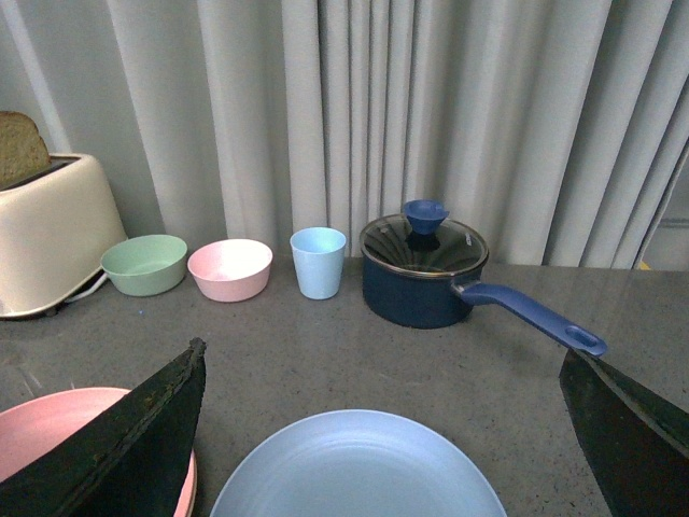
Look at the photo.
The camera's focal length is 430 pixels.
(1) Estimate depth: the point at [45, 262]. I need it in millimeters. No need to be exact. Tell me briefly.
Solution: It's roughly 543 millimeters from the lens.
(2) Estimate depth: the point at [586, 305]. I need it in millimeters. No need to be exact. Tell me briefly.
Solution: It's roughly 606 millimeters from the lens.
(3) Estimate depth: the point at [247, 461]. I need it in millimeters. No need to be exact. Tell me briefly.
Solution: It's roughly 349 millimeters from the lens.
